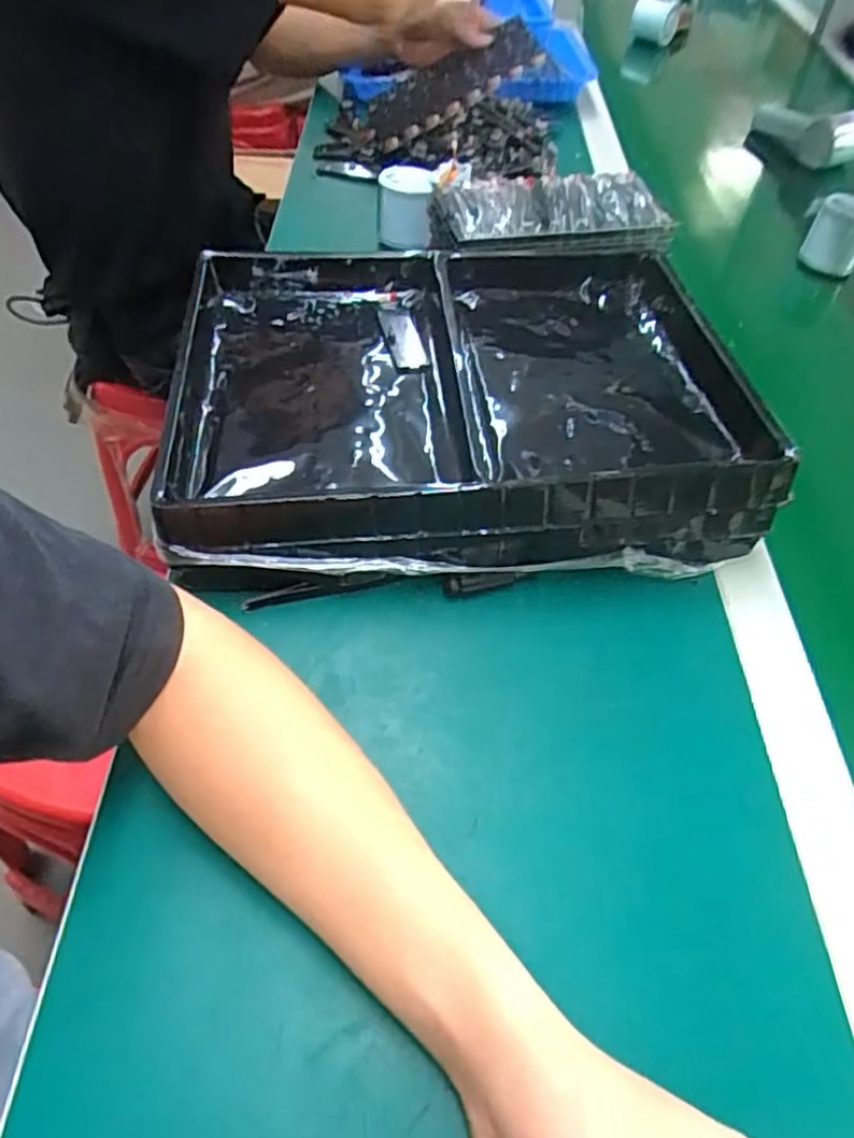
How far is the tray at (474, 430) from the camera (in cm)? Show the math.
Opposite edges: (159, 454), (797, 461)
Actual span ≈ 44.8 cm
Span in the image = √((797 - 159)² + (461 - 454)²) = 638 px
Focal length ≈ 720 px
Depth = focal length × actual span / span in the image = 720 × 44.8 / 638 = 50.6 cm
